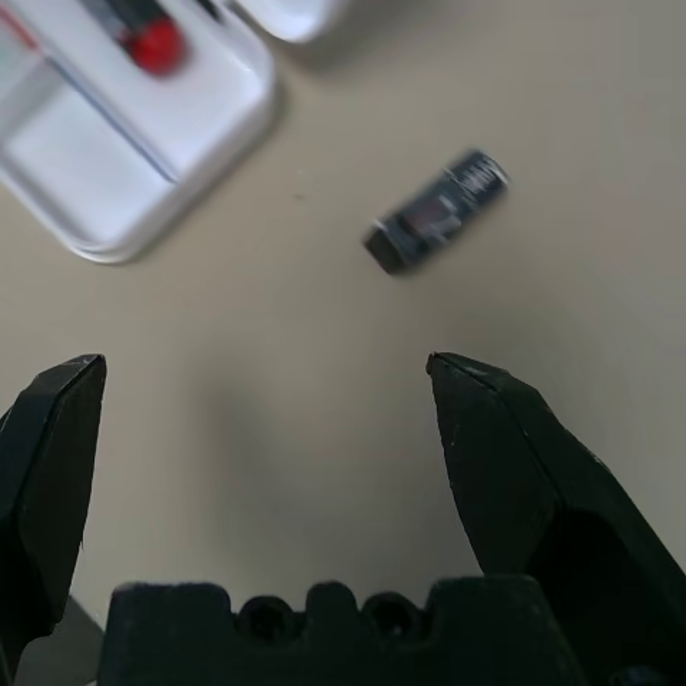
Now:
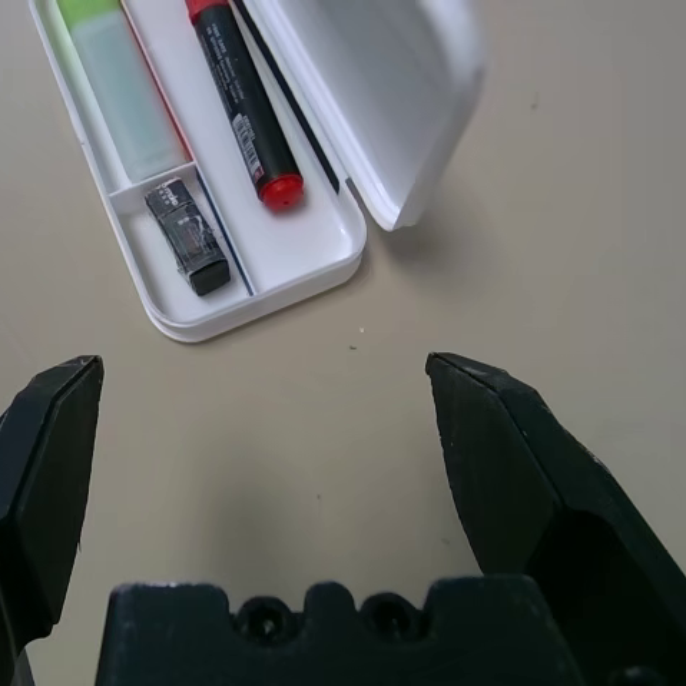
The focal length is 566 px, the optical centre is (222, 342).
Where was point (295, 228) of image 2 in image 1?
[188, 83]
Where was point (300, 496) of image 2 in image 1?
[301, 373]
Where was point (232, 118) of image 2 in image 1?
out of view
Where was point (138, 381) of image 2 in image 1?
[86, 322]
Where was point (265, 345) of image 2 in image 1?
[206, 230]
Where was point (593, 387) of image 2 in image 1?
[566, 142]
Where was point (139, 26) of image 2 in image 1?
out of view
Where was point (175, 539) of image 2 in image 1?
[192, 465]
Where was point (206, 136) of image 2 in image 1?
[44, 9]
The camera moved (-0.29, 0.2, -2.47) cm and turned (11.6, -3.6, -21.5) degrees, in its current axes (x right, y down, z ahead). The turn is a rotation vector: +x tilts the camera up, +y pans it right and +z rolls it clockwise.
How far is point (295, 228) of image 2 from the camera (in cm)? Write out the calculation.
Match in image 1: (188, 83)
Lens distortion: small
Corrected for the turn = (188, 83) rotated by (-11.6, 3.6, 21.5) degrees = (295, 220)
Shift in y = 220 − 228 = -8 px, too small to triangulate
Estimated depth ≈ 21.8 cm
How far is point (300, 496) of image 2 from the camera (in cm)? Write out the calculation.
Match in image 1: (301, 373)
Lens distortion: small
Corrected for the turn = (301, 373) rotated by (-11.6, 3.6, 21.5) degrees = (301, 524)
Shift in y = 524 − 496 = 28 px
Pixels from centre = 524 − 342 = 182 px
Depth = (focal length × move down − pixels from centre × move ahead) / shift = (566 × 0.2 − 182 × (-2.47)) / 28 = (113.2 − (-449.54)) / 28 = 562.74 / 28 = 20.1 cm
